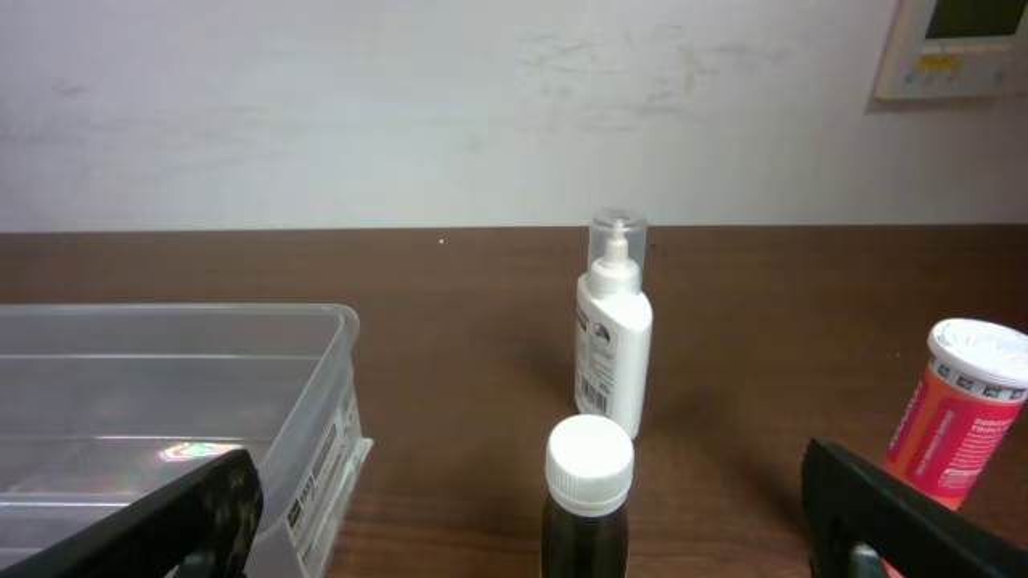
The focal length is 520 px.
which of the white cap @ <590, 455> and the container @ <148, 386> does the camera see from farther away

The container

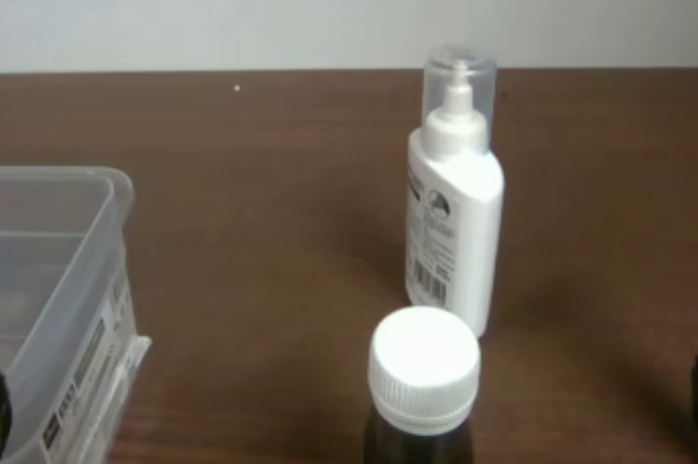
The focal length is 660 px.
which of the white cap @ <425, 357> and the bottle @ <457, 177> does the camera see from farther away

The bottle

